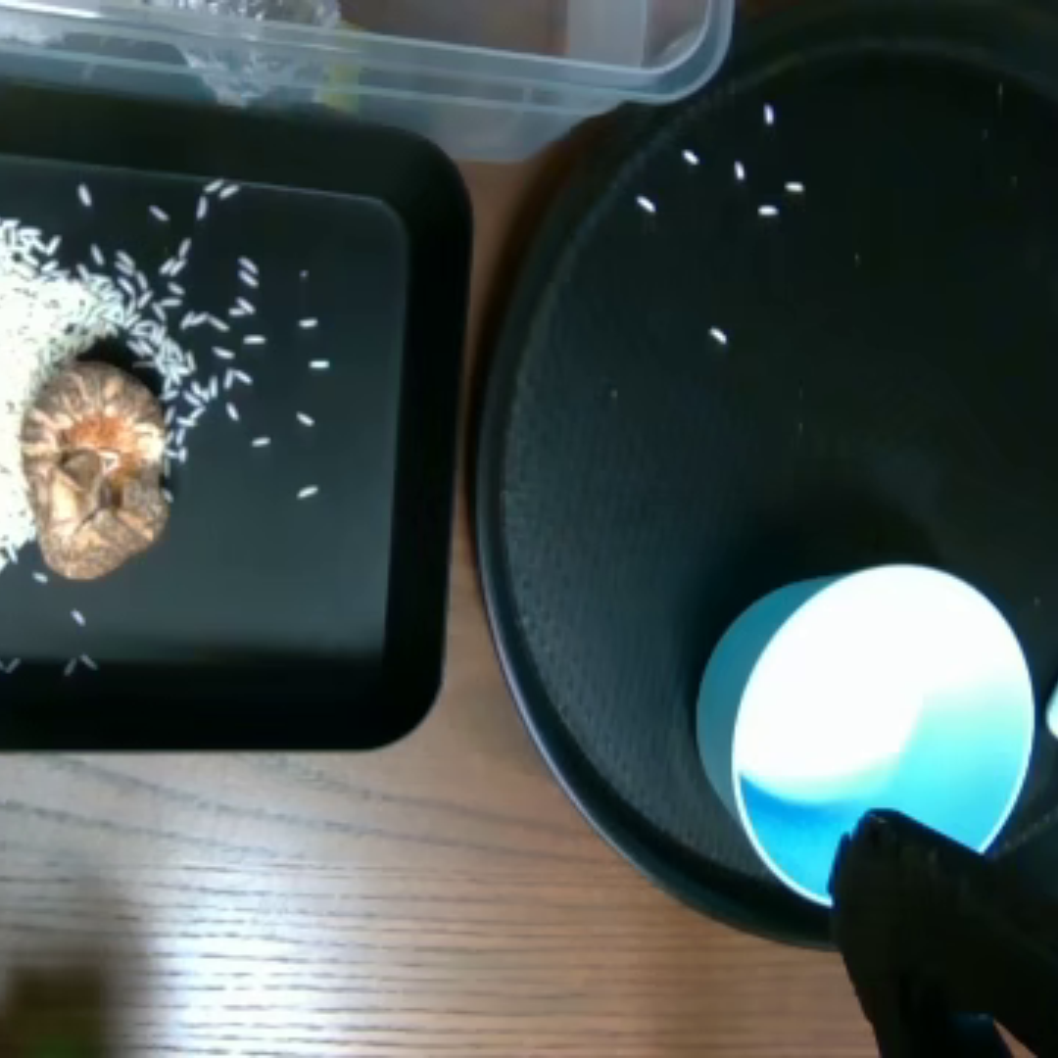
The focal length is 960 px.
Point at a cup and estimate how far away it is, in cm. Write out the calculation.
Position in the image: (868, 695)
Edge pixels: (709, 780), (1027, 667)
Apparent span = √((1027 - 709)² + (780 - 667)²) = 337 px
True span ≈ 11.8 cm
Distance = focal length · true span / apparent span = 960 · 11.8 / 337 = 33.6 cm
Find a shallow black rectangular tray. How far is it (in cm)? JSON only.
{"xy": [268, 630], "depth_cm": 32.3}
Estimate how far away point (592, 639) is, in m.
0.346
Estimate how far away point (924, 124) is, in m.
0.356
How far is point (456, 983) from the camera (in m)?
0.350
